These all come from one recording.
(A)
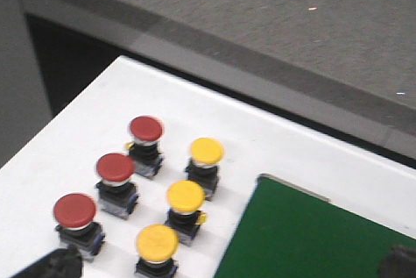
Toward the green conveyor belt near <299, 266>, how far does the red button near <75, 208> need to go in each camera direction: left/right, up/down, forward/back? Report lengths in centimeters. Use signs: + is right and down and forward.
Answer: [20.9, 5.6, 0.9]
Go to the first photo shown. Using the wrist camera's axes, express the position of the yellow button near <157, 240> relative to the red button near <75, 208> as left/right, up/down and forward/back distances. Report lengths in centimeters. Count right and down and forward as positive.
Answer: [7.6, 3.0, -0.4]
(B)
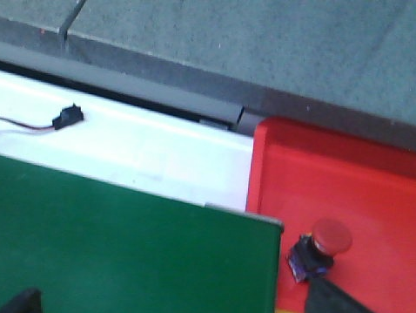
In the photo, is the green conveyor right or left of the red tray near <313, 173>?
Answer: left
